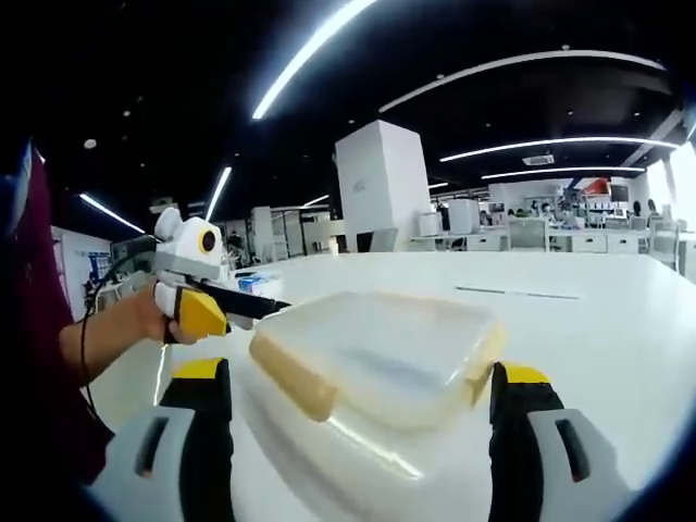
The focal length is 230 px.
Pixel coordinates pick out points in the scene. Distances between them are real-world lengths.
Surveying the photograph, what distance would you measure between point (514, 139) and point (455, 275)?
494.9 centimetres

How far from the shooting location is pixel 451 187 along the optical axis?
226.87 inches

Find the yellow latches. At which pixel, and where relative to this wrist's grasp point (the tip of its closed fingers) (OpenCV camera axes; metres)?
(293,376), offset (-0.052, 0.011, -0.007)

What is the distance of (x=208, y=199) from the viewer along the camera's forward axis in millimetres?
5160

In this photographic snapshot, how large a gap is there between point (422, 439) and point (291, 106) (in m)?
3.56

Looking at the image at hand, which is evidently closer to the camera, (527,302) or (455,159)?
(527,302)

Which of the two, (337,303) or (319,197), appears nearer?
(337,303)

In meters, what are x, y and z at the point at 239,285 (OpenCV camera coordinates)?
(-0.414, 0.071, 0.705)

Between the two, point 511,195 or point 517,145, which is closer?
point 517,145

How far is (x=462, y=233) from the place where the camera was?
8.253ft

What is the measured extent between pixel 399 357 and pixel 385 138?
3.60 meters

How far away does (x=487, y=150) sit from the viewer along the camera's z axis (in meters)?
4.11

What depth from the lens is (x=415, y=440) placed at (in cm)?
13.5

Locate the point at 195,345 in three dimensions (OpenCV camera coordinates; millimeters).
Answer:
(-317, 154, 335)

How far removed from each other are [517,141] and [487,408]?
538.5cm

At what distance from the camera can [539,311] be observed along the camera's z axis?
0.30 meters

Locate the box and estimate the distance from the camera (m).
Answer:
(376,353), 0.129 m

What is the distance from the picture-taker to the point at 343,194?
386.1cm

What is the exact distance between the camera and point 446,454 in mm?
114
